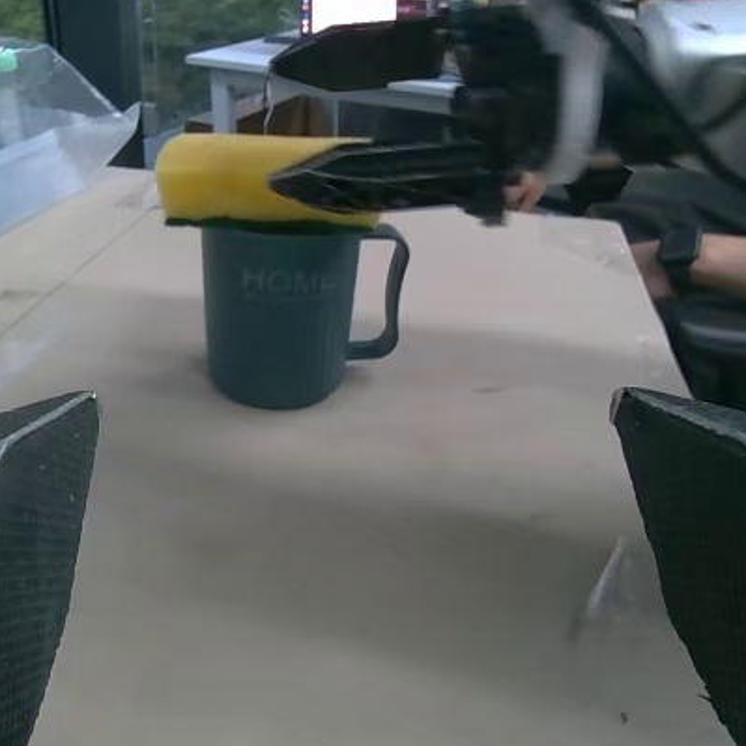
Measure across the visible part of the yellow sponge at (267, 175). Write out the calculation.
True span ≈ 3.5 cm
Endpoints: (266, 224), (269, 136)
Span in pixels = √((269 − 266)² + (224 − 136)²) = 88 px
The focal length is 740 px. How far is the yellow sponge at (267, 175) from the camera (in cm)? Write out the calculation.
Depth = focal length × true span / span in pixels = 740 × 3.5 / 88 = 29.4 cm
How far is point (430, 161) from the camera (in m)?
0.261
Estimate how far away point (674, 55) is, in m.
0.251
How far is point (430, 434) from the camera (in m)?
0.353
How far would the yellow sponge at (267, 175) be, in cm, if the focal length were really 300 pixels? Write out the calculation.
Depth = focal length × true span / span in pixels = 300 × 3.5 / 88 = 11.9 cm
